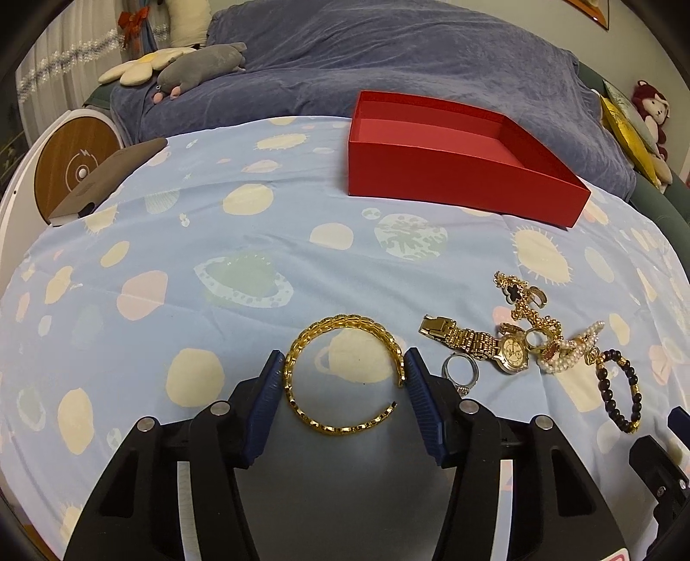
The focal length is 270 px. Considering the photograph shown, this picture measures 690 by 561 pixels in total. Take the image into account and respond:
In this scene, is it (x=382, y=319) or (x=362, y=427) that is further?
(x=382, y=319)

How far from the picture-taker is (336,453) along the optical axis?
0.099m

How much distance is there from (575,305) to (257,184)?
289 millimetres

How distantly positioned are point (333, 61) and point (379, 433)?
1.215 meters

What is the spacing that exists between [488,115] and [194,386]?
1.599 feet

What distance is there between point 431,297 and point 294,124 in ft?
1.052

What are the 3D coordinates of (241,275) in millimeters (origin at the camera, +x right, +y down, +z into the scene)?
(-65, -9, 157)

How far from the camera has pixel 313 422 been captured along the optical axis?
0.106 metres

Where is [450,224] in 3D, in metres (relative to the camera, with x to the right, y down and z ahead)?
(0.081, -0.051, 0.192)

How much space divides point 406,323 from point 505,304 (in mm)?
70

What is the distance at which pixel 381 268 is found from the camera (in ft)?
0.534

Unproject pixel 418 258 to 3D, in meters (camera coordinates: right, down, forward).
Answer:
(0.047, -0.020, 0.169)

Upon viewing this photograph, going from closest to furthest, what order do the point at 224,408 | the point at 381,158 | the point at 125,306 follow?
the point at 224,408 < the point at 125,306 < the point at 381,158

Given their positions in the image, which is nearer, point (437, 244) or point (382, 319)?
point (382, 319)

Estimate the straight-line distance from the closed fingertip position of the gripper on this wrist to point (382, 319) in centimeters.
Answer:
2.9

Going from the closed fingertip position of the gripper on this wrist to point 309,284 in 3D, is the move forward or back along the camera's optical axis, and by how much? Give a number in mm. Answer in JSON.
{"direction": "forward", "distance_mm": 24}

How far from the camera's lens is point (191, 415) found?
0.104 meters

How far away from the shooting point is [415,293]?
15.2cm

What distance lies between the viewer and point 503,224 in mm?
197

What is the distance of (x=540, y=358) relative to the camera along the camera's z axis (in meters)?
0.122

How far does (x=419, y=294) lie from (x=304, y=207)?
0.112 metres

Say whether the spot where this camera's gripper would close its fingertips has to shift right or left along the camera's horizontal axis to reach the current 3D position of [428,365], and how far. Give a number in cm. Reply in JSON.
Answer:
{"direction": "right", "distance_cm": 4.1}

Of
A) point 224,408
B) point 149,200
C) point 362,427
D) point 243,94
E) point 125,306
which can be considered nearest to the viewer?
point 224,408

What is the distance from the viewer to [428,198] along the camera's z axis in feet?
0.679

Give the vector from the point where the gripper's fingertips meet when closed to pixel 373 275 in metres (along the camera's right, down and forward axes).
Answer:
(0.016, -0.043, 0.029)

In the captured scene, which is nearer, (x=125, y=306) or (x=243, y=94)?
(x=125, y=306)

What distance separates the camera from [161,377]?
0.373ft
